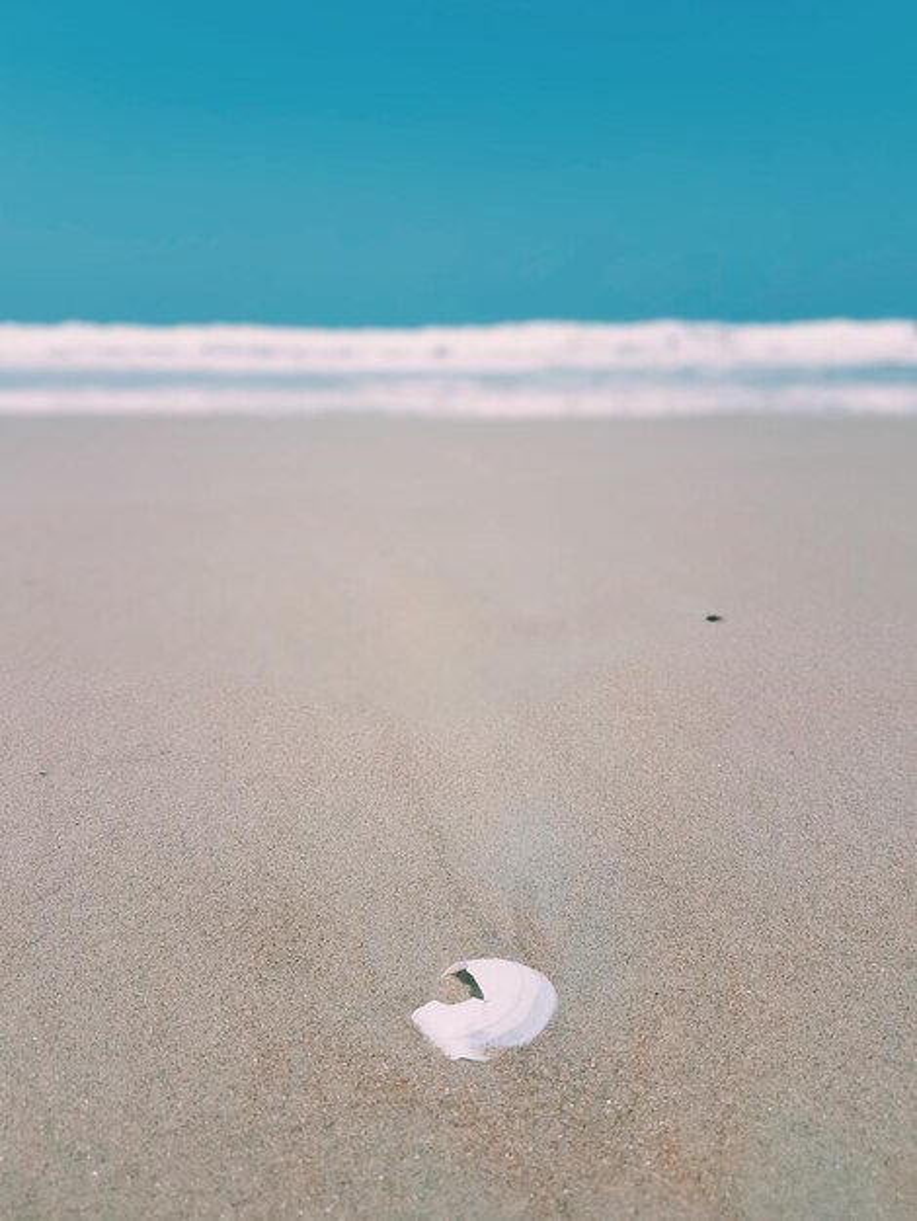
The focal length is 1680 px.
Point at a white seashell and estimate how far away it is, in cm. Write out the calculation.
Position in the image: (490, 1013)
Opposite edges: (422, 1032), (553, 985)
Size in the image = sqrt((553 - 422)^2 + (1032 - 985)^2) = 139 px
Real size: about 5.5 cm
Depth = focal length * real size / size in the image = 1680 * 5.5 / 139 = 66.5 cm
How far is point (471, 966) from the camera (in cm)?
69.5
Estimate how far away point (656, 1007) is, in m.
0.672
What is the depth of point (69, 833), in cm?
79.2
